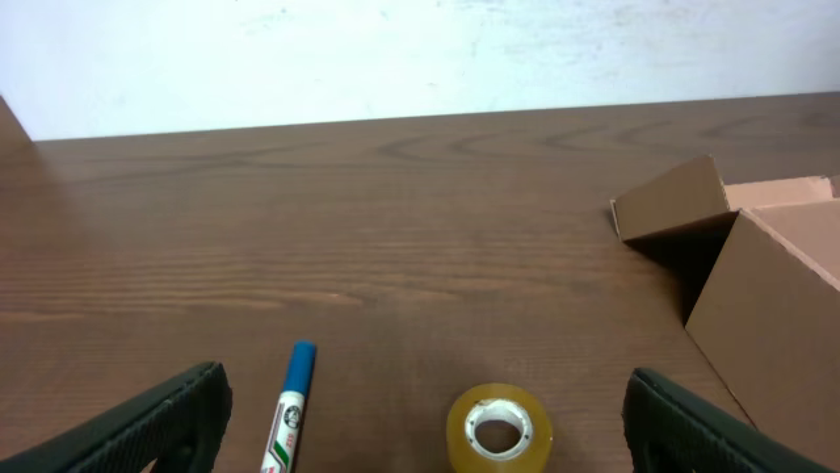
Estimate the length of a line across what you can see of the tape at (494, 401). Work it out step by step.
True size ≈ 5.6 cm
Edges: (446, 428), (551, 428)
Apparent size = 551 − 446 = 105 px
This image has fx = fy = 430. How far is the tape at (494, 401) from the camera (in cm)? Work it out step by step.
Depth = focal length × true size / apparent size = 430 × 5.6 / 105 = 22.9 cm
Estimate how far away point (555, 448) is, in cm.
23.5
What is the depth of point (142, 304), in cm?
34.4
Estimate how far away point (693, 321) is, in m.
0.281
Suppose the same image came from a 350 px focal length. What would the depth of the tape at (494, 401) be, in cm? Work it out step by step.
Depth = focal length × true size / apparent size = 350 × 5.6 / 105 = 18.7 cm
